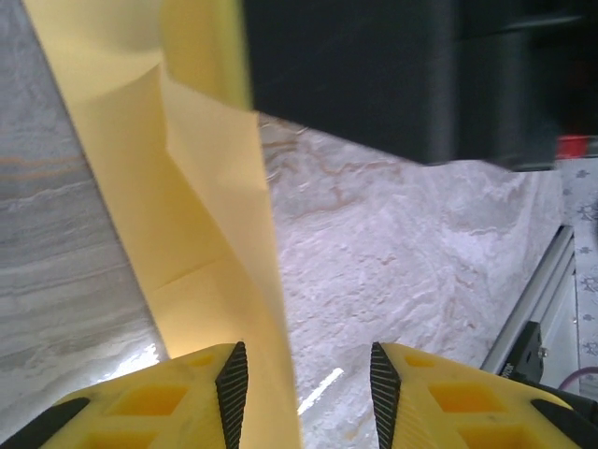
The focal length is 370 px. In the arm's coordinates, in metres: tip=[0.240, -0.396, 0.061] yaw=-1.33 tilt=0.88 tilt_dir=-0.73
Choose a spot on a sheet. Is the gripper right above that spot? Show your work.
Sheet: at (201, 215)
Going straight down, the gripper lands at: (214, 327)
Gap right in the image ~ -0.006 m
Gap up in the image ~ 0.039 m
Image right, in the arm's axes = (cos(yaw), sin(yaw)) = (cos(-1.33), sin(-1.33)) = (0.238, -0.971)
Image up, in the arm's axes = (-sin(yaw), cos(yaw)) = (0.971, 0.238)
Move = gap right * image right + gap up * image up = -0.006 * (0.238, -0.971) + 0.039 * (0.971, 0.238) = (0.036, 0.015) m
New position = tip + move = (0.240, -0.396) + (0.036, 0.015) = (0.276, -0.381) m
Length of the move = sqrt(0.036**2 + 0.015**2) = 0.039 m
Lined up (within 0.02 m)? 0.039 >= 0.02, so no
